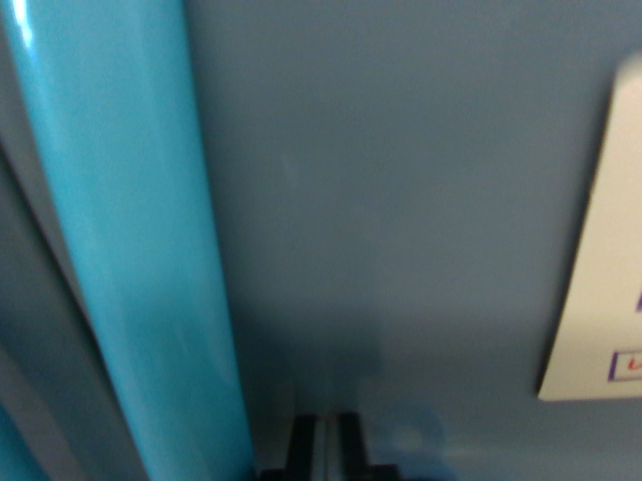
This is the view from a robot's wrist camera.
Check whether the spot at pixel (444, 408) lies at a greater depth than the spot at pixel (315, 228). Yes.
Give the depth of the spot at pixel (457, 184) relative to the camera. About 127 mm.
What's the distance between the spot at pixel (539, 207) and the spot at pixel (408, 49)? About 44 mm.
How far does the spot at pixel (539, 207) lie from the point of view of this shot? About 130 mm.
